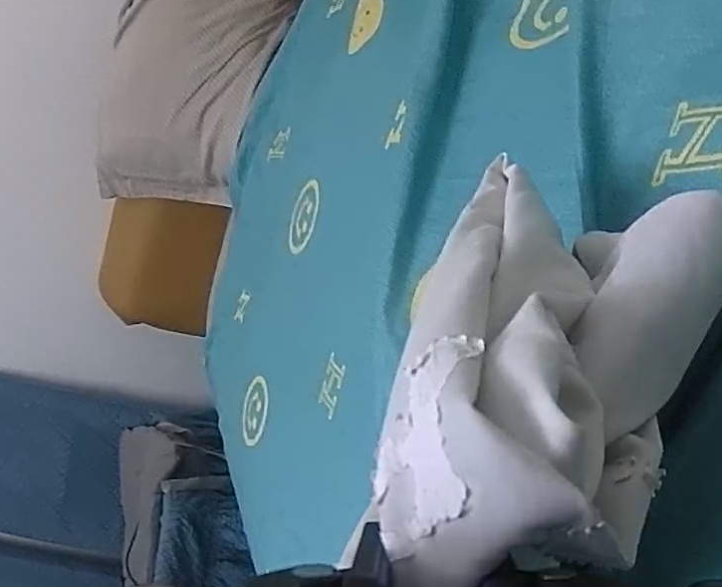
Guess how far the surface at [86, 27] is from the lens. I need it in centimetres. 115.0 cm
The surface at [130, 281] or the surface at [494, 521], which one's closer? the surface at [494, 521]
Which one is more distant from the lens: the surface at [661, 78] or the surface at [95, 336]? the surface at [95, 336]
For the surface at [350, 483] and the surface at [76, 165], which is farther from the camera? the surface at [76, 165]
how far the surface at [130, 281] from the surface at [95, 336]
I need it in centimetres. 22.5 cm
